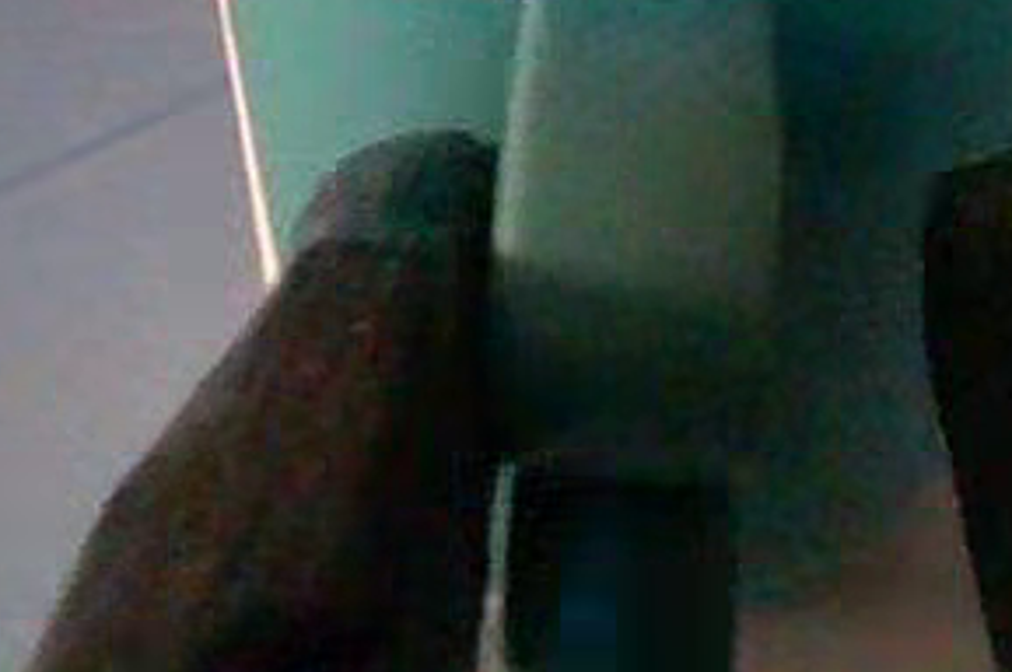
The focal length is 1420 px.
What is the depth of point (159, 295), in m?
0.189
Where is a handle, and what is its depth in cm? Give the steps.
Pixel: (635, 215)
Endpoints: (494, 348), (767, 357)
Span in the image = √((767 − 494)² + (357 − 348)²) = 273 px
Actual span ≈ 1.5 cm
Distance from the camera = focal length × actual span / span in the image = 1420 × 1.5 / 273 = 7.8 cm
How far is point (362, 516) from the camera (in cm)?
6.3
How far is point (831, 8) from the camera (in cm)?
10.4
